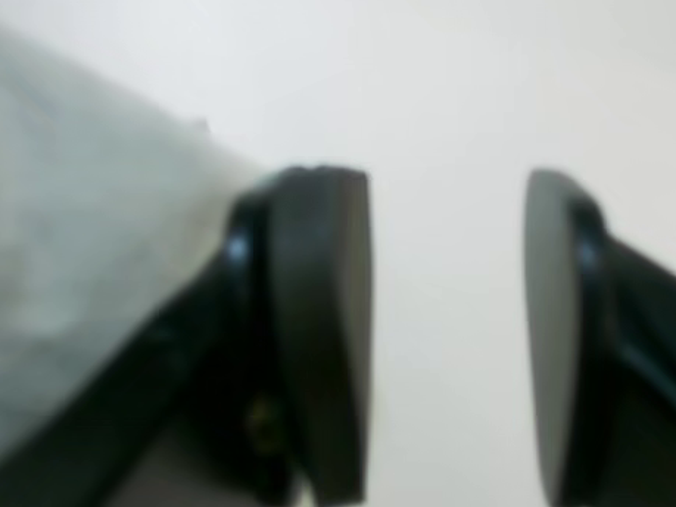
Find the depth of point (59, 375).
Answer:
7.6 in
What depth does the camera see point (591, 488) at?
Answer:
3.6 in
Estimate the camera's range to point (190, 133).
Answer:
8.7 in
Give the range difference of point (638, 25) relative to point (115, 416).
Answer:
6.5 in
What is the true 3D distance from point (421, 70) to point (583, 72)?
Answer:
1.9 in
In the actual world, point (59, 375) is how far from point (115, 416)?
Answer:
4.9 in
Work out how far point (583, 72) is from the camera's viewpoint.
Answer:
9.3 in
